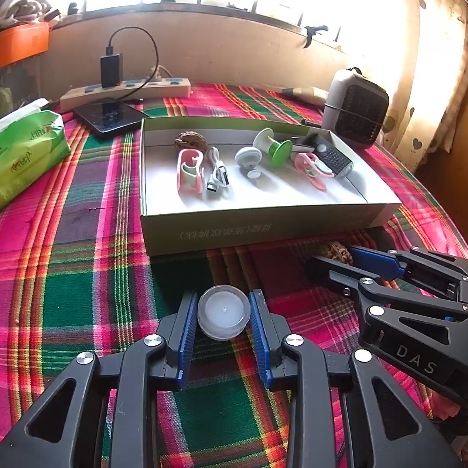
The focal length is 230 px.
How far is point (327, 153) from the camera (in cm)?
24.2
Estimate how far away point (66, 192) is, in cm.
16.8
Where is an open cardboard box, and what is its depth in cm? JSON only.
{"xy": [260, 228], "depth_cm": 14.6}
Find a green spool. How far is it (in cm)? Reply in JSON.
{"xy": [275, 144], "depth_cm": 21.7}
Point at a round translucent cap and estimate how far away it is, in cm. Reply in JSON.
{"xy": [223, 312], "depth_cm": 11.1}
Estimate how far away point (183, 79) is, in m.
0.372
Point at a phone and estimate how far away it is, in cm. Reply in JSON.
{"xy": [109, 115], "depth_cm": 25.8}
